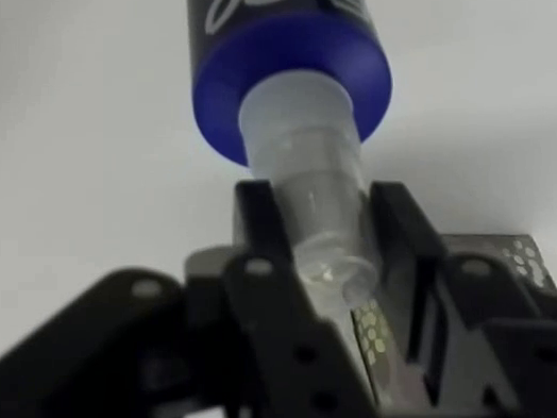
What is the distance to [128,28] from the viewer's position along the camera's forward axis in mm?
322

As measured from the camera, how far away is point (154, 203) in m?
0.400

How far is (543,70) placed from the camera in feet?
1.230

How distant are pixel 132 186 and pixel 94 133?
4.0 centimetres

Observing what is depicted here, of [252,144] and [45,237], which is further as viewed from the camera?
[45,237]

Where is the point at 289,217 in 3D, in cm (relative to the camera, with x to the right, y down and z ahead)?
(0.2, 0.2, 15.9)

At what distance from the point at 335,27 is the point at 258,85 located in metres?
0.022

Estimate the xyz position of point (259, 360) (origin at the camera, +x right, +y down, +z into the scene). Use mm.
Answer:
(-3, 19, 99)

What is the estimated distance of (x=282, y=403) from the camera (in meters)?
0.091

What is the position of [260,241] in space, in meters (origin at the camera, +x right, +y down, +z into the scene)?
(-0.003, 0.006, 0.142)

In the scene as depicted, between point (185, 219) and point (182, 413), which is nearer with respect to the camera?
point (182, 413)

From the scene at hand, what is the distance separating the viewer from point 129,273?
0.121 m

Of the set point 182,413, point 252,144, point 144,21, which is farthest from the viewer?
point 144,21

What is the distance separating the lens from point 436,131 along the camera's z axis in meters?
0.393

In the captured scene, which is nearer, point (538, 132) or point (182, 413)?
point (182, 413)

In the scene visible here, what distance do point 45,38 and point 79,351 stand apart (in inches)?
9.66

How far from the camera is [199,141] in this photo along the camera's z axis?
14.69 inches

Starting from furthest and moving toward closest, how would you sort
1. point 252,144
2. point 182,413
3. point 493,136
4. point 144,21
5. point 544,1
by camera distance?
point 493,136
point 544,1
point 144,21
point 252,144
point 182,413

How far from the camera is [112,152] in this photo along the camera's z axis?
37.1cm

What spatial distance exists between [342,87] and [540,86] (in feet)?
0.747

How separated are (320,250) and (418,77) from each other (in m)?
0.230

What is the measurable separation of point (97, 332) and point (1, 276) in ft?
1.130

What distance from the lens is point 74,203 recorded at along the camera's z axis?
1.289 feet
